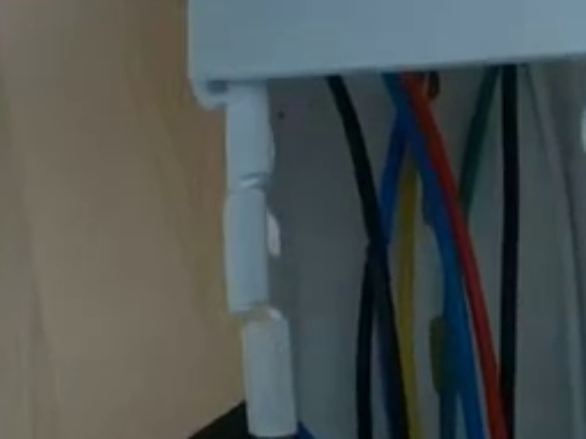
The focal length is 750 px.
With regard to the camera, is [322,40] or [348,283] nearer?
[322,40]

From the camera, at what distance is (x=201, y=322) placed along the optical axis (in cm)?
12.7

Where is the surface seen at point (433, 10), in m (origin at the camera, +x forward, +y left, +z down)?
(0.086, -0.016, -0.024)

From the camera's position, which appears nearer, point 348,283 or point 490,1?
point 490,1

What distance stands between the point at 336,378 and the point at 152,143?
0.054 m

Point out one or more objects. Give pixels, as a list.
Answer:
- cables (435, 336)

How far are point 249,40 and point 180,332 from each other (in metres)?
0.057

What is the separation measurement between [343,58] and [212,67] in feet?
0.049

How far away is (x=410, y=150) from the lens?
0.372 ft

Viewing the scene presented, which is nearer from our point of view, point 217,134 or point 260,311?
point 260,311

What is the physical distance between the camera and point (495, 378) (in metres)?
0.104

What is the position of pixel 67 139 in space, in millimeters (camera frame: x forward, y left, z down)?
(142, 40, -14)

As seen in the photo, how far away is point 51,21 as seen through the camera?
5.84 inches

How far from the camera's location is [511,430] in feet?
0.344

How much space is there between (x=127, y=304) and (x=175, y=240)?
14mm

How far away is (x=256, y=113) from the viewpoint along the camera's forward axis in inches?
3.51

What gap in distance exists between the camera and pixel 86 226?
0.137 meters

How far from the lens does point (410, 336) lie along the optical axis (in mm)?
112
